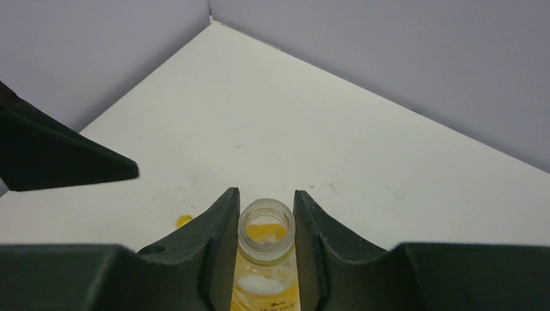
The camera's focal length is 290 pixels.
[request] Depth difference? the point at (450, 118) vs. the point at (542, 221). In centimetres, please.
[reply] 9.8
[request] Which is at less depth: the point at (108, 214) or the point at (335, 256)?
[reply] point at (335, 256)
[request] Depth reading at the point at (165, 155), in centimetres?
[reply] 55.9
[request] How far off is the point at (288, 102) from whoever took this picture, in centimetres?
[reply] 64.0
[request] Work out how far the point at (108, 214) is from the point at (165, 155). In centimetres, please.
[reply] 14.2
[request] What distance is the point at (95, 40) from the camera at, in centimetres?
[reply] 53.0
[request] How much is the distance from the point at (335, 256) to the point at (450, 118), in centimetres?
[reply] 65.9
[request] What's the distance between the point at (288, 102) and the point at (542, 221), in centimetres?
[reply] 51.5
